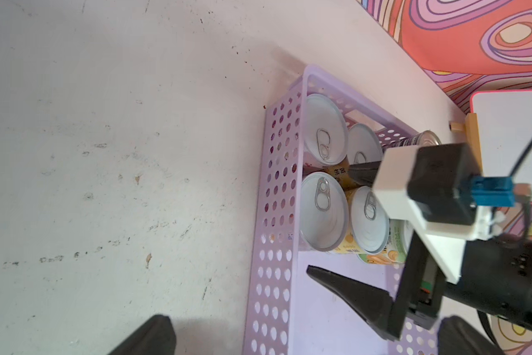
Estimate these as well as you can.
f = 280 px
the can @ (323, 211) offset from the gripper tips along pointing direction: 17.5 centimeters
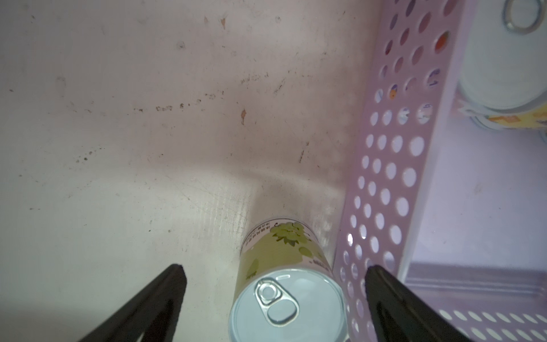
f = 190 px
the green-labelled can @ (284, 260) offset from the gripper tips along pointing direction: 1.8 centimeters
